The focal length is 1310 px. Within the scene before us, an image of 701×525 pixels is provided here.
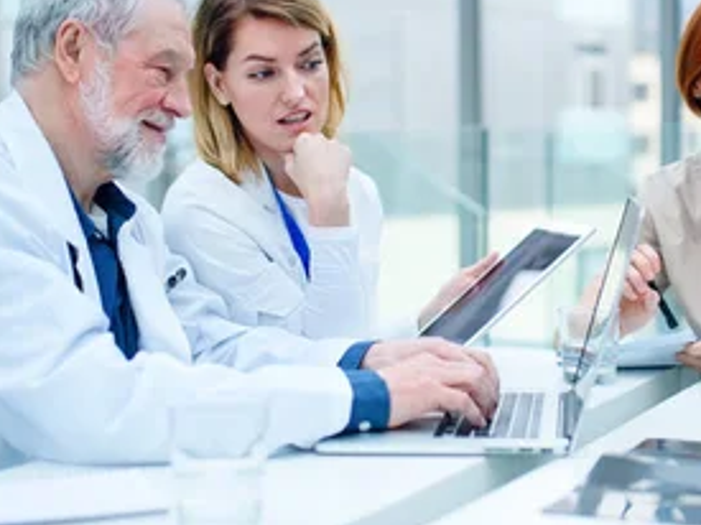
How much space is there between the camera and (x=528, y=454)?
169 cm

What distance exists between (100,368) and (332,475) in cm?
31

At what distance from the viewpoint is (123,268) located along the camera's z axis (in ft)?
6.62

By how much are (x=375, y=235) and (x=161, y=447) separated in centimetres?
129

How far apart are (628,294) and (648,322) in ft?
0.48

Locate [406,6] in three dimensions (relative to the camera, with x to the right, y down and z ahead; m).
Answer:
(0.30, -1.38, 6.99)

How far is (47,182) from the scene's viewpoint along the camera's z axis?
1.87 m

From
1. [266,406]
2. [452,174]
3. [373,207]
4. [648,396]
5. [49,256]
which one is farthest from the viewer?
[452,174]

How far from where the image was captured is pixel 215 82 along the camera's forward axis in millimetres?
2600

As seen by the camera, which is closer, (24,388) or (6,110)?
(24,388)

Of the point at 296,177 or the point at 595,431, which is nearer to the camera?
the point at 595,431

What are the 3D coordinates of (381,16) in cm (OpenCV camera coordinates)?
(17, -133, 706)

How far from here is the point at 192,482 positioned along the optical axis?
4.45 feet

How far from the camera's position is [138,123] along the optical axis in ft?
6.54

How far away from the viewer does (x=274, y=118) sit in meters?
2.58

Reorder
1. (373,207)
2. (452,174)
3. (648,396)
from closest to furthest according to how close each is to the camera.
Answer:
(648,396)
(373,207)
(452,174)

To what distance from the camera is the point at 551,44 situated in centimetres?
649

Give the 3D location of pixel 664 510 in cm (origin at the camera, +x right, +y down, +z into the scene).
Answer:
(33, 26, 137)

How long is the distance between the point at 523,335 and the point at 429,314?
3214 millimetres

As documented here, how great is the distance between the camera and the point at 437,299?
258cm

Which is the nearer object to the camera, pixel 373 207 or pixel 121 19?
pixel 121 19

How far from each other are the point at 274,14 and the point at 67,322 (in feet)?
3.49

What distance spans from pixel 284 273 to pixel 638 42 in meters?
4.23
